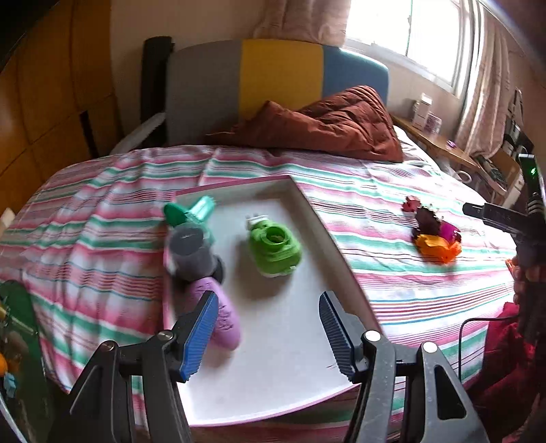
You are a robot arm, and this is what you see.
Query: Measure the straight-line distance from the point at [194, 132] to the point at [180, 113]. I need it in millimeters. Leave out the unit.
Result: 126
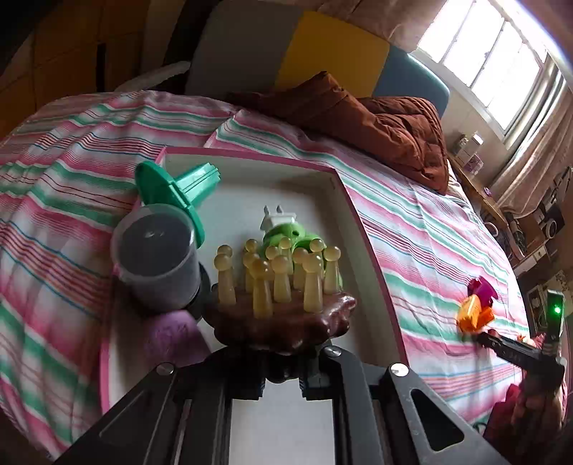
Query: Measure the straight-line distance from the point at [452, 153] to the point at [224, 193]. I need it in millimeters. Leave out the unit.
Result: 1410
